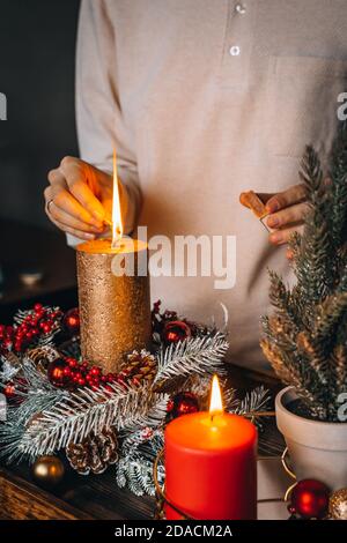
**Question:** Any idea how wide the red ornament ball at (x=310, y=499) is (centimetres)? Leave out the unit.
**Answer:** 3

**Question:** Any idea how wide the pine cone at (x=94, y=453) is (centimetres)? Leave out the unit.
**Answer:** 5

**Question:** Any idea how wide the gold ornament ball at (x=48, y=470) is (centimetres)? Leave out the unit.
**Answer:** 3

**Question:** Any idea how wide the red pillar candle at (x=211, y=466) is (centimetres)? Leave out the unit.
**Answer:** 7

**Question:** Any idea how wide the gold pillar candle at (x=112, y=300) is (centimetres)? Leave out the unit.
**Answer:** 7

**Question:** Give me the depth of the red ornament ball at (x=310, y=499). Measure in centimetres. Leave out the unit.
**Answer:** 81

